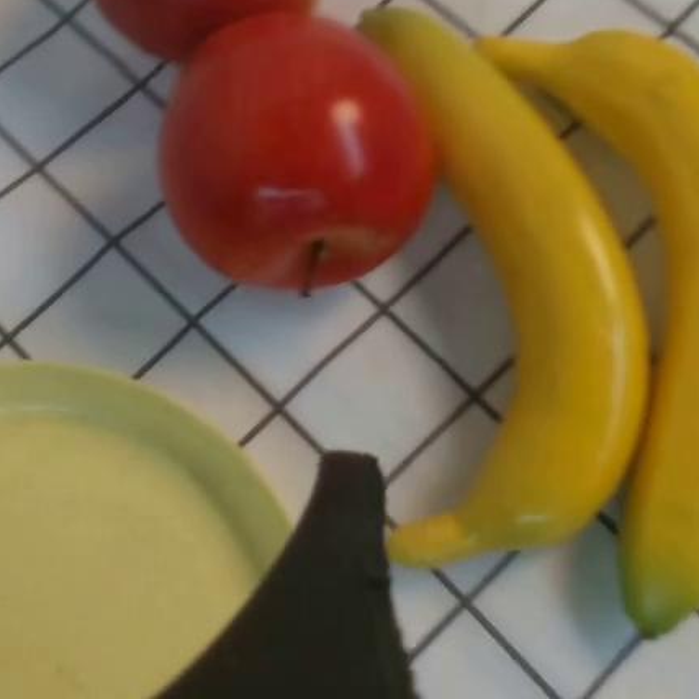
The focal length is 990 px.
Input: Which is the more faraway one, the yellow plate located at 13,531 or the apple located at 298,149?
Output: Farther: the yellow plate
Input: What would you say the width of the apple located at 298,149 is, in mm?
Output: Roughly 75 mm.
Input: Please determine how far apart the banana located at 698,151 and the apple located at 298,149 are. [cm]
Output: My estimate is 11.7 cm.
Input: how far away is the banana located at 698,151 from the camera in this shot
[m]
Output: About 0.284 m from the camera.
